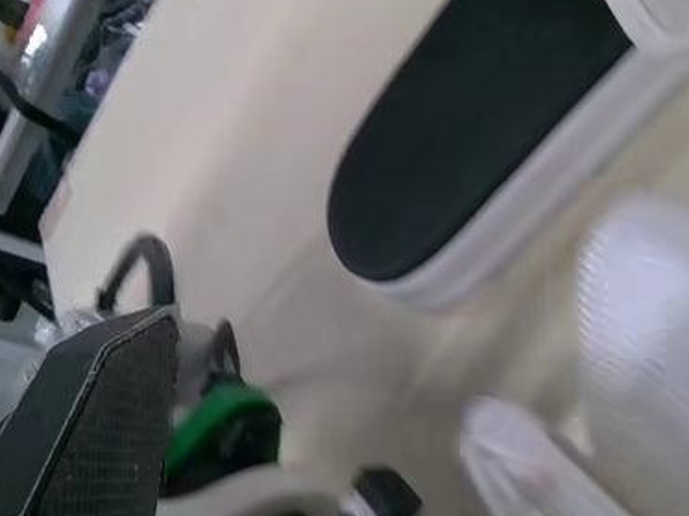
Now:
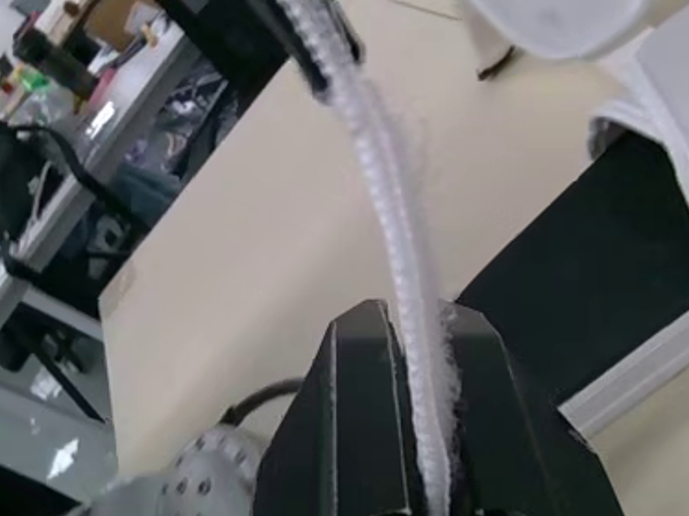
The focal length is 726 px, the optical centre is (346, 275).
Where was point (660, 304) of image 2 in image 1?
[565, 90]
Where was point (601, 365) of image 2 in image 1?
[506, 174]
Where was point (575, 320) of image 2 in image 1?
[477, 132]
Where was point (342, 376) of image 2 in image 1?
on the gripper
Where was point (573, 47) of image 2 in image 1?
out of view
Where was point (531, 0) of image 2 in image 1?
out of view
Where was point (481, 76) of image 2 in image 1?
out of view
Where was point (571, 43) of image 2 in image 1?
out of view
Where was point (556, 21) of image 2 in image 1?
out of view
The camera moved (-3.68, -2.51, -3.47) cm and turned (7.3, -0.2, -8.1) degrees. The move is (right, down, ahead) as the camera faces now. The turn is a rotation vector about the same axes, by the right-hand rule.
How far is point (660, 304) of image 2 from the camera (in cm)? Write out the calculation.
Same point in image 1: (565, 90)
Lens distortion: small
With the camera's turn undone = (565, 90) rotated by (-7.3, 0.2, 8.1) degrees = (580, 217)
Disparity in y = 217 − 304 = -87 px
Pixels from centre = 217 − 275 = -58 px
Depth = (focal length × move down − pixels from centre × move ahead) / disparity = (726 × (-2.51) − (-58) × (-3.47)) / (-87) = (-1822.26 − 201.26) / (-87) = -2023.52 / (-87) = 23.3 cm
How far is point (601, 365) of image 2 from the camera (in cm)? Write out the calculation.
Same point in image 1: (506, 174)
Lens distortion: small
With the camera's turn undone = (506, 174) rotated by (-7.3, 0.2, 8.1) degrees = (513, 290)
Disparity in x = 513 − 601 = -88 px
Pixels from centre = 513 − 346 = 167 px
Depth = (focal length × move right − pixels from centre × move ahead) / disparity = (726 × (-3.68) − 167 × (-3.47)) / (-88) = (-2671.68 − (-579.49)) / (-88) = -2092.19 / (-88) = 23.8 cm
